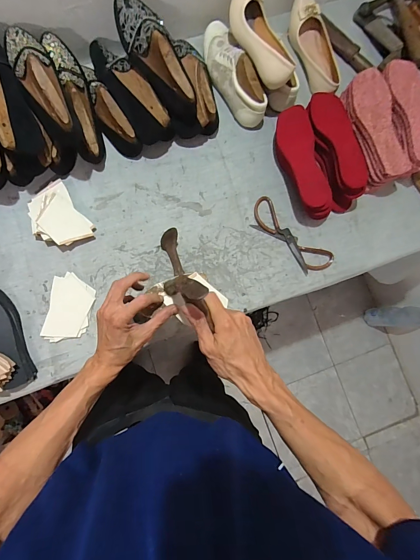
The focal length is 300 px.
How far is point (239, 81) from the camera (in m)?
0.67
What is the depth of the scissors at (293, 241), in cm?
69.0
